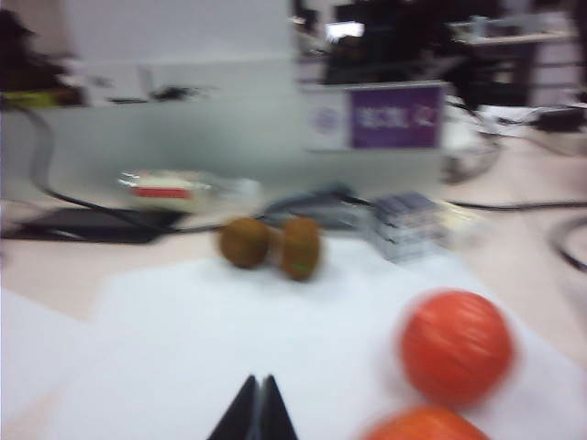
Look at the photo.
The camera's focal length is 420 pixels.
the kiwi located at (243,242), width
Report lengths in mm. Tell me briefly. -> About 58mm, judging by the image.
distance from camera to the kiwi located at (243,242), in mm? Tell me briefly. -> About 459mm from the camera.
